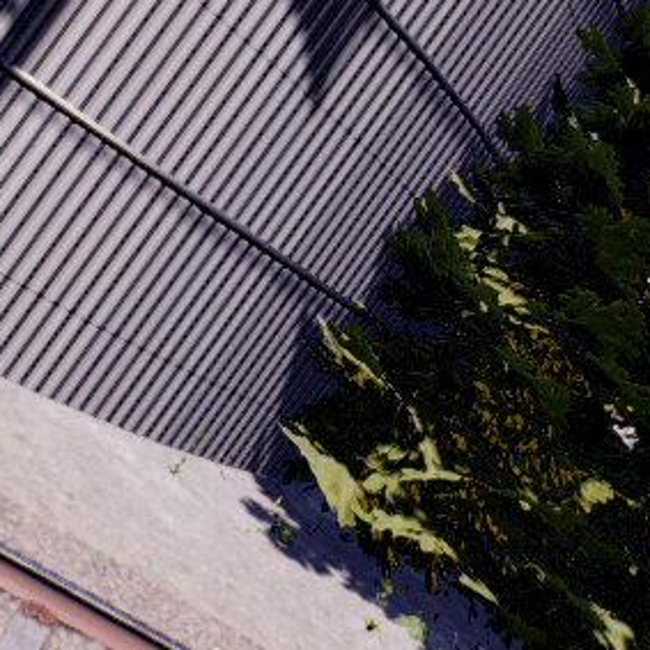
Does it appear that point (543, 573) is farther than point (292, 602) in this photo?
Yes

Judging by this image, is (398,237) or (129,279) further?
(398,237)

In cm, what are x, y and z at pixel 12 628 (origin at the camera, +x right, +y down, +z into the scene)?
(-182, 178, 458)

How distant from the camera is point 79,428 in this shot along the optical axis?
8404 mm

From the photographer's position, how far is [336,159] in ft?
29.8

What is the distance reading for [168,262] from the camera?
28.3 ft

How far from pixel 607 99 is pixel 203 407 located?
774 centimetres

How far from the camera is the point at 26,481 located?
6.66 meters

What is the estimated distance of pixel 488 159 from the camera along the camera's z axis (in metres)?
10.7

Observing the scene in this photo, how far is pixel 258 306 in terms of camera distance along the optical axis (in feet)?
30.9

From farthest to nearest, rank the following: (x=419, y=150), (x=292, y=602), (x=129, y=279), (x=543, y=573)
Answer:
1. (x=419, y=150)
2. (x=543, y=573)
3. (x=129, y=279)
4. (x=292, y=602)

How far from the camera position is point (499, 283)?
31.1 feet

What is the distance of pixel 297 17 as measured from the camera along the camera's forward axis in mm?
8190

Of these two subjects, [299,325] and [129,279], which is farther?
[299,325]

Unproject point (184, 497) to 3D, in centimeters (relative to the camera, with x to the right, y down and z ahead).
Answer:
(-154, 192, 850)

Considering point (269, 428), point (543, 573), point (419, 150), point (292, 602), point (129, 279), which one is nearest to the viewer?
point (292, 602)

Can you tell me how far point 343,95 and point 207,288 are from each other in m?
2.84

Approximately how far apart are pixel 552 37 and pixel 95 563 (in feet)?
29.3

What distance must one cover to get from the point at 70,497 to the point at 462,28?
7097 millimetres

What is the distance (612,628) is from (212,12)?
30.2 ft

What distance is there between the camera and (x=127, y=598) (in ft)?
18.9

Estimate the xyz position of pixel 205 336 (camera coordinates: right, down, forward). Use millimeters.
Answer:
(-1435, 122, 9226)

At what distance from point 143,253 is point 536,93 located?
6.25 m
